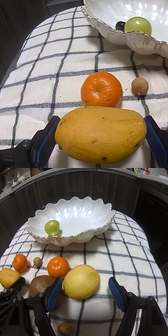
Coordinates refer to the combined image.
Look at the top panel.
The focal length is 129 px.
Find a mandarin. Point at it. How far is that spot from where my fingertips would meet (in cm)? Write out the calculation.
Where the fingertips would meet: at (101, 116), depth ≈ 13.1 cm
Mandarin: at (101, 89), depth ≈ 13.3 cm
Forward = object depth - fingertip depth = 13.3 - 13.1 = 0.2 cm
Right of the fingertips ≈ 0.0 cm
Down from the fingertips ≈ -2.9 cm
Straight-line distance = √(forward² + right² + down²) = √(0.2² + 0.0² + (-2.9)²) = 2.9 cm
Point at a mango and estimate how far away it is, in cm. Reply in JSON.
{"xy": [100, 133], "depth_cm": 8.4}
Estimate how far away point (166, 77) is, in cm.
18.3
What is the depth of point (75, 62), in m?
0.211
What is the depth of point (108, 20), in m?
0.274
